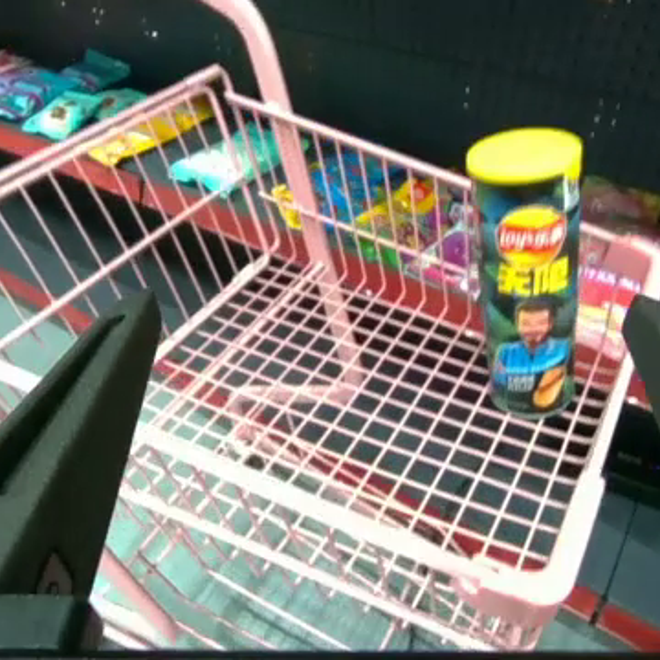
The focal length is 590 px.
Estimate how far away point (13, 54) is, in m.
1.382
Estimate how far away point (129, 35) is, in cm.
115.2
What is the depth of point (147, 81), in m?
1.189
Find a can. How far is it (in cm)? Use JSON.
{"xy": [527, 275], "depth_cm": 38.0}
